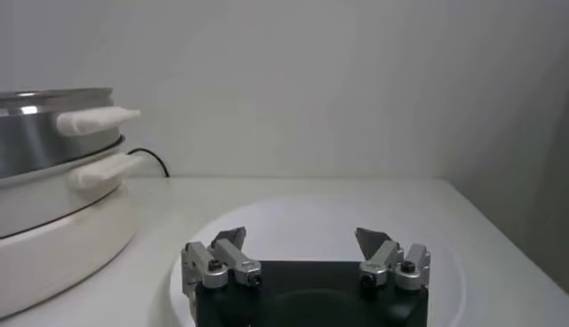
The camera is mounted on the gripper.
What's the depth of the spot at pixel (522, 193) in this frame?
approx. 61.1 centimetres

what depth is the spot at pixel (121, 79) at
approx. 64.9 centimetres

How long would a straight line from the spot at pixel (285, 161) to the spot at pixel (353, 103) be?
approx. 19.1 centimetres

In this image, which is closer: the spot at pixel (285, 161) or the spot at pixel (79, 133)?
the spot at pixel (79, 133)

Need depth of the spot at pixel (116, 221) from the camera.
approx. 38.5 centimetres

the depth at the spot at pixel (418, 35)?
approx. 54.0 centimetres

I'd like the distance from the camera to the spot at pixel (353, 103).
approx. 59.5 centimetres

Please compute the straight-line distance between the spot at pixel (522, 193) and the spot at pixel (121, 79).
approx. 90.7 centimetres

